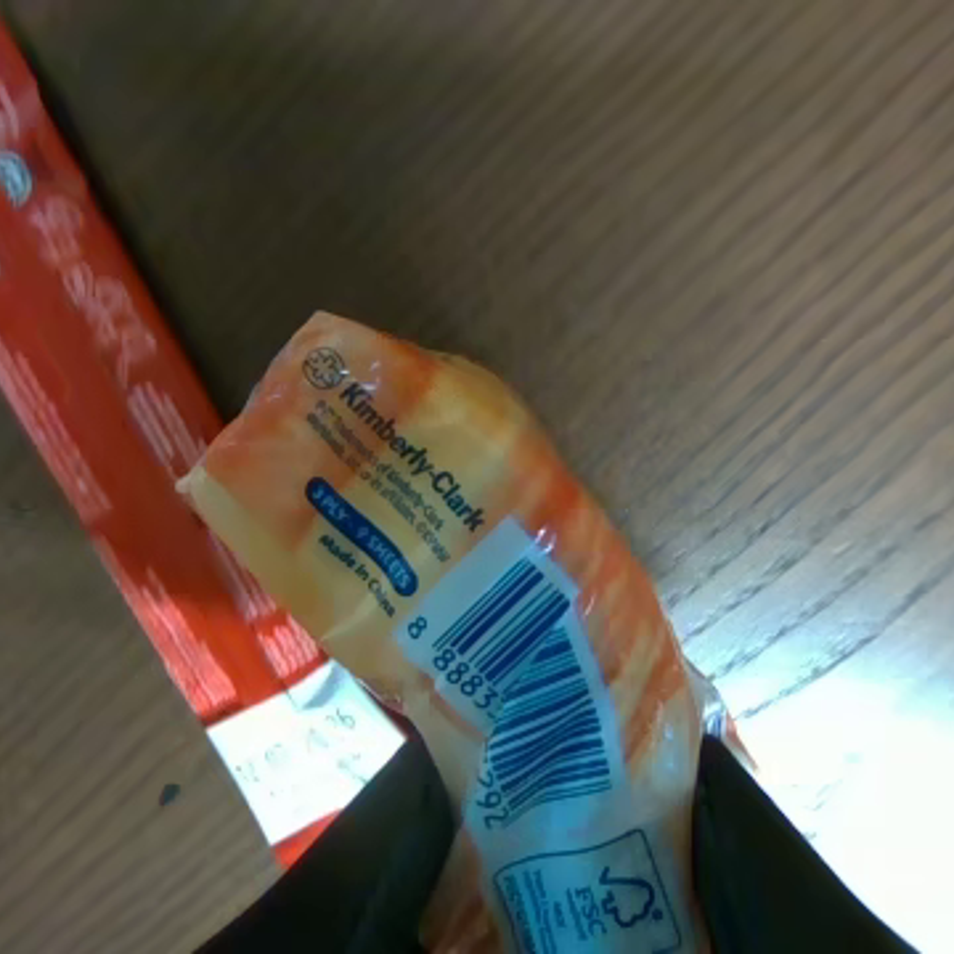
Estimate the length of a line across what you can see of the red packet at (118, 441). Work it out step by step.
Real span: about 2.8 cm
Edge pixels: (56, 478), (202, 393)
Span in the image = sqrt((202 - 56)^2 + (478 - 393)^2) = 169 px
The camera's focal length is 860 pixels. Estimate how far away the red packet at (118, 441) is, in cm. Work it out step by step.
Distance = focal length * real span / span in the image = 860 * 2.8 / 169 = 14.2 cm
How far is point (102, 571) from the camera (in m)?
0.15
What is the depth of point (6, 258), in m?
0.14
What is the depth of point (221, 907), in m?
0.16
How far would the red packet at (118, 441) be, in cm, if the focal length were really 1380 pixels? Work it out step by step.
Distance = focal length * real span / span in the image = 1380 * 2.8 / 169 = 22.9 cm
